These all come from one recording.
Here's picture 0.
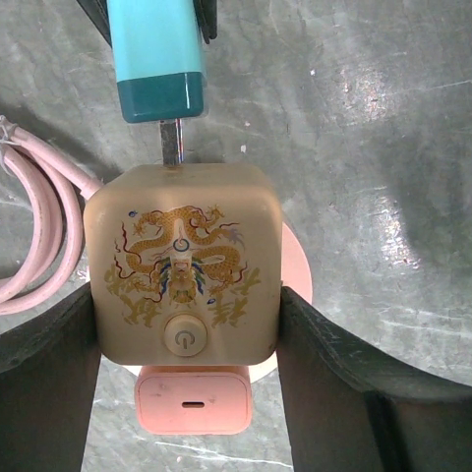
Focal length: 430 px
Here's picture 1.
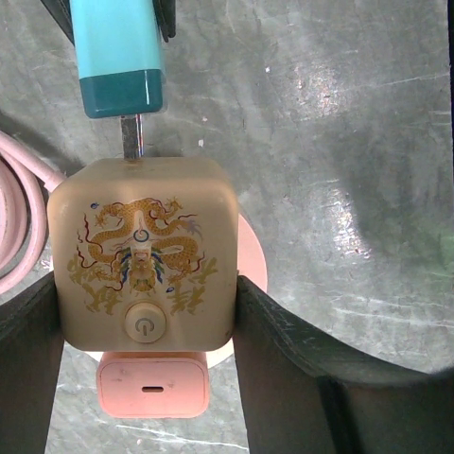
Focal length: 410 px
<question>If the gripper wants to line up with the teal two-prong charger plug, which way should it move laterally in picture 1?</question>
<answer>left</answer>
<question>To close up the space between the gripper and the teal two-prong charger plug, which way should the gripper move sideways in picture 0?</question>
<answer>left</answer>
